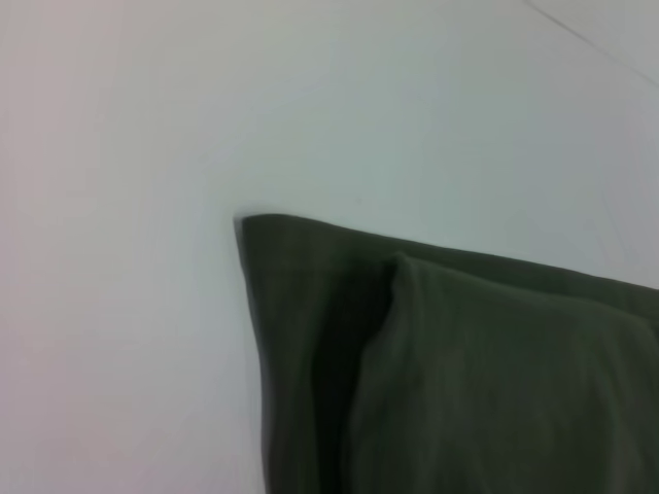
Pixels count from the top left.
Prompt: distance from camera to the spot at x=580, y=103?
Response: 41.0 cm

Prompt: distance from camera to the spot at x=576, y=132?
Response: 39.2 cm

Prompt: distance from camera to the spot at x=181, y=365?
Response: 18.6 cm

Prompt: distance from camera to the spot at x=255, y=73?
Response: 24.5 cm

Prompt: distance from camera to the spot at x=335, y=212?
Response: 24.4 cm

Prompt: distance from camera to the spot at x=449, y=263?
Response: 27.4 cm

Prompt: What's the camera depth reading for the spot at x=99, y=263?
Response: 18.2 cm

